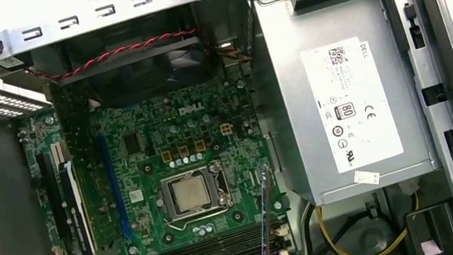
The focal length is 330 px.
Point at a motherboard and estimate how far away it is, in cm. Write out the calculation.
Pixel: (148, 187)
Endpoints: (45, 221), (266, 169)
Span in pixels = √((266 - 45)² + (221 - 169)²) = 227 px
True span ≈ 23.6 cm
Distance = focal length · true span / span in pixels = 330 · 23.6 / 227 = 34.3 cm
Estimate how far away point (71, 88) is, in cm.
21.2
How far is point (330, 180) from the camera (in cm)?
20.2
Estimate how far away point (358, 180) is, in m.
0.202
